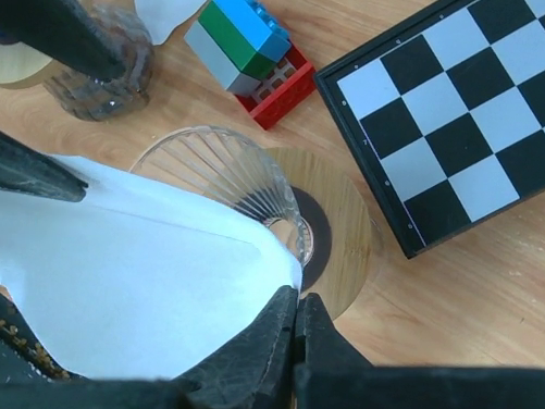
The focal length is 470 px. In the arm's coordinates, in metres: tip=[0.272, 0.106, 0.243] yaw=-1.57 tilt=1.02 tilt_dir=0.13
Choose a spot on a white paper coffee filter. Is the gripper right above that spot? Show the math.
White paper coffee filter: at (133, 282)
Where the gripper would land: (343, 298)
Offset right in the picture ≈ -0.063 m
Offset up in the picture ≈ 0.006 m
Picture right, in the arm's axes = (cos(yaw), sin(yaw)) = (cos(-1.57), sin(-1.57)) = (0.001, -1.000)
Picture up, in the arm's axes = (-sin(yaw), cos(yaw)) = (1.000, 0.001)
Move = offset right × picture right + offset up × picture up = -0.063 × (0.001, -1.000) + 0.006 × (1.000, 0.001) = (0.006, 0.063) m
Target = tip + move = (0.272, 0.106) + (0.006, 0.063) = (0.278, 0.169) m
Length of the move = √(0.006² + 0.063²) = 0.063 m
Lined up (within 0.02 m)? 0.063 ≥ 0.02, so no
